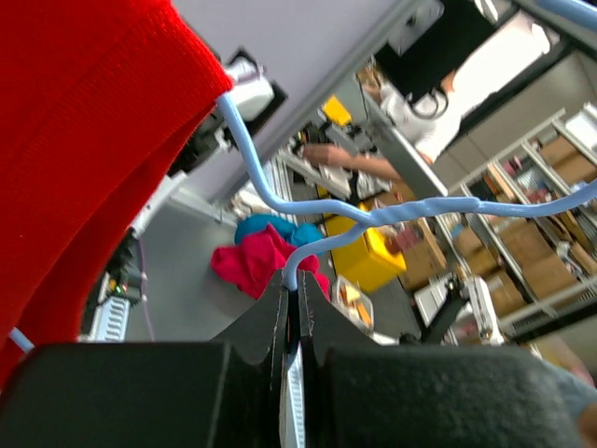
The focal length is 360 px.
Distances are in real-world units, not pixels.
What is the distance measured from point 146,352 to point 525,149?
14.229 feet

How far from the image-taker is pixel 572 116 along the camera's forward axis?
3.592 m

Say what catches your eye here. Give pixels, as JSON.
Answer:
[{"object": "hanger", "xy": [308, 250]}, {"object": "red t-shirt", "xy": [84, 140]}]

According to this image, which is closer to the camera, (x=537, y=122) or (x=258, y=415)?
(x=258, y=415)

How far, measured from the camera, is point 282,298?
10.6 cm

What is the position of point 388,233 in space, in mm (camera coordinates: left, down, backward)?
(-673, 49, -2766)

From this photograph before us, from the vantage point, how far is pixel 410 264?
3.497m

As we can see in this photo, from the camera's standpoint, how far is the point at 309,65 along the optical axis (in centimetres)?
69.5

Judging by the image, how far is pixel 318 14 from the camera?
2.061ft

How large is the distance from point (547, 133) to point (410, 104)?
3.619 m

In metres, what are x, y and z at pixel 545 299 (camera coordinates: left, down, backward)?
(-2.016, 0.589, -2.956)

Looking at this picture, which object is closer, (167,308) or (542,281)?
(167,308)

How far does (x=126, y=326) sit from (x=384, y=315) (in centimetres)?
253.0

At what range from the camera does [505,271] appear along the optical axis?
328.7 cm

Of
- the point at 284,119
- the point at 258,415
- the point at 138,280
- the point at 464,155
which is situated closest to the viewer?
the point at 258,415

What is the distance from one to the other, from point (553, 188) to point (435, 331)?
3159 mm

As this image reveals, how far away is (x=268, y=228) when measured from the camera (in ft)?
2.542

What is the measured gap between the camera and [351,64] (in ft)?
2.269
